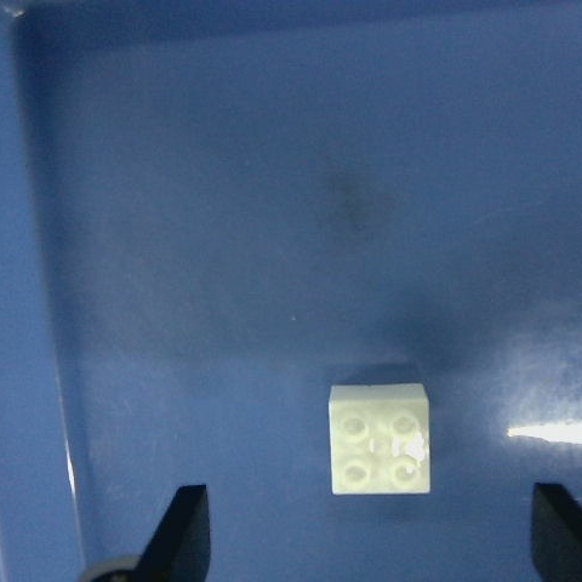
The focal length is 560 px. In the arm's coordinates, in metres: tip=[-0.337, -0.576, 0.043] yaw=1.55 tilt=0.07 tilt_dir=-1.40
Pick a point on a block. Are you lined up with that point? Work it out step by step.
Block: at (378, 423)
Where the gripper would land: (372, 456)
Gap right in the image: about 0.003 m
Gap up in the image: about 0.012 m
Image right, in the arm's axes = (cos(yaw), sin(yaw)) = (cos(1.55), sin(1.55)) = (0.021, 1.000)
Image up, in the arm's axes = (-sin(yaw), cos(yaw)) = (-1.000, 0.021)
Move = gap right * image right + gap up * image up = 0.003 * (0.021, 1.000) + 0.012 * (-1.000, 0.021) = (-0.012, 0.003) m
Goal = tip + move = (-0.337, -0.576) + (-0.012, 0.003) = (-0.349, -0.573) m
Distance to move = sqrt((-0.012)^2 + 0.003^2) = 0.012 m
Lined up (within 0.02 m)? 0.012 < 0.02, so yes
